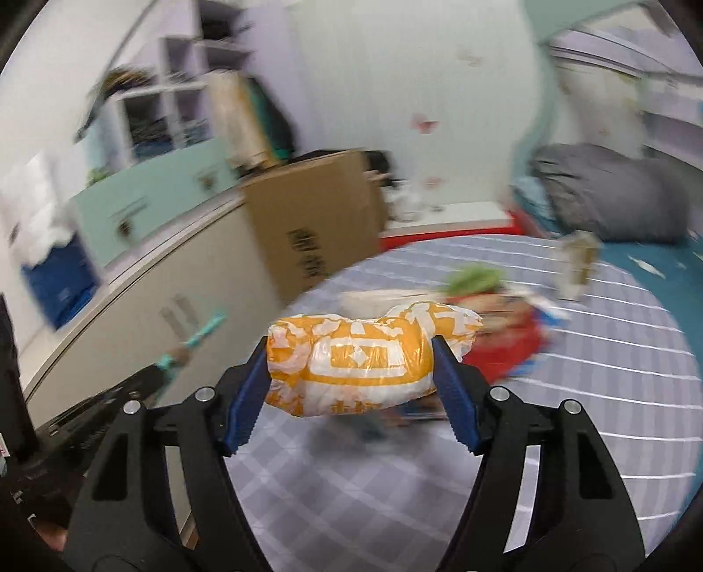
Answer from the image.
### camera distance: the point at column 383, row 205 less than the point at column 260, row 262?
nope

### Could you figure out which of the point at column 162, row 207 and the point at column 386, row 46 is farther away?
point at column 386, row 46

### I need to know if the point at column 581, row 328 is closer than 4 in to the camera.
nope

